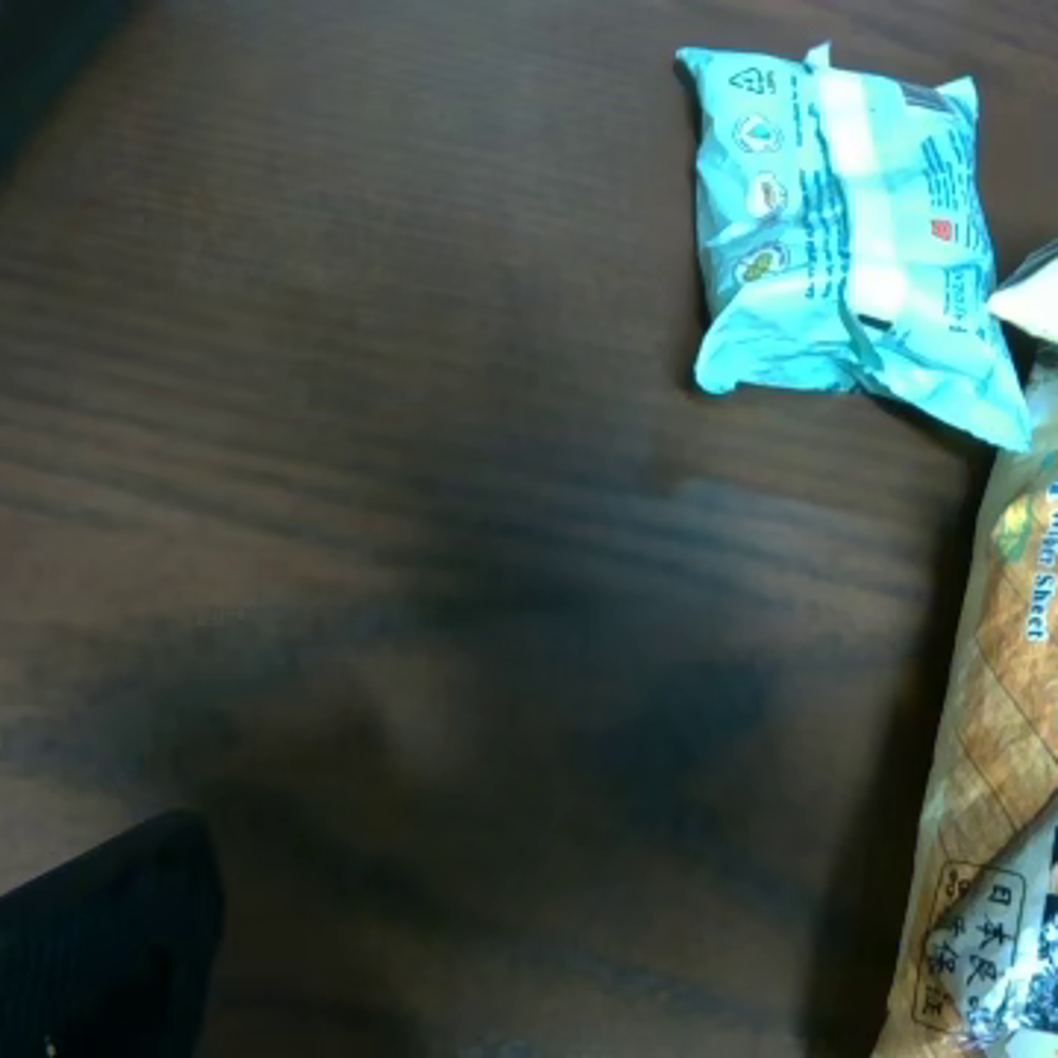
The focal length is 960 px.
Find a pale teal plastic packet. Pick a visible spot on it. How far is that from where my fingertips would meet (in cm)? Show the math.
Where the fingertips would meet: at (658, 868), depth ~ 9.5 cm
Pale teal plastic packet: at (847, 251), depth ~ 21.9 cm
Forward = object depth - fingertip depth = 21.9 - 9.5 = 12.4 cm
Right of the fingertips ~ 4.2 cm
Down from the fingertips ~ -9.8 cm
Total distance = sqrt(forward**2 + right**2 + down**2) = sqrt(12.4**2 + 4.2**2 + (-9.8)**2) = 16.4 cm
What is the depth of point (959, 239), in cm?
22.3
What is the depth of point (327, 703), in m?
0.183
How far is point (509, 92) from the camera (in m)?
0.250
